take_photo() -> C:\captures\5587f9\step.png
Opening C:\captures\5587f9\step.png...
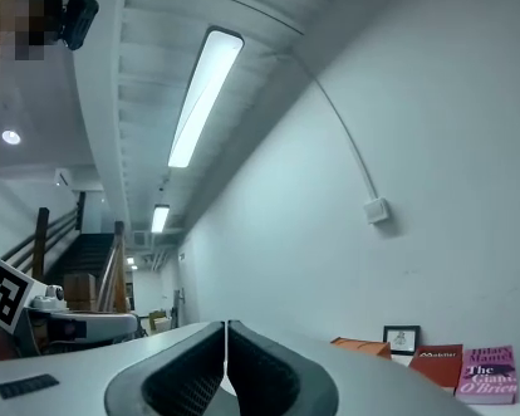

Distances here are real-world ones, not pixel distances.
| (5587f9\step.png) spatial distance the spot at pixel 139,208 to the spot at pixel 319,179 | 3.0m |
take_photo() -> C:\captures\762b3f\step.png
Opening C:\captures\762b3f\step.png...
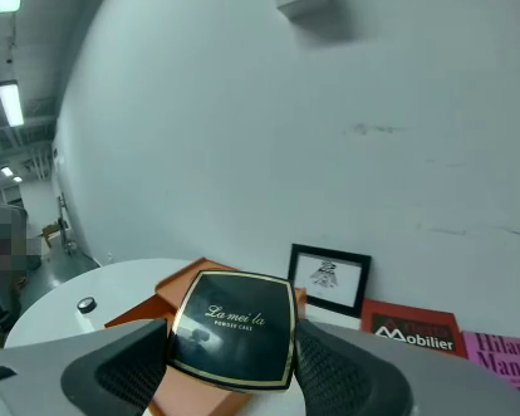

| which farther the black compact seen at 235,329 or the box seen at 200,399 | the box |
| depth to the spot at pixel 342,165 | 0.3m |
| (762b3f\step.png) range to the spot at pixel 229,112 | 0.4m |
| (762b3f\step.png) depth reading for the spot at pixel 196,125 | 0.5m |
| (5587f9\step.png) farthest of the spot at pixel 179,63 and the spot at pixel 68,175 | the spot at pixel 68,175 |
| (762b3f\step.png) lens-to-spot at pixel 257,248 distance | 0.4m |
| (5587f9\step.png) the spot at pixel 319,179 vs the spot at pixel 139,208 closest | the spot at pixel 319,179 |
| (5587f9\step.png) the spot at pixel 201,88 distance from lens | 1.0m |
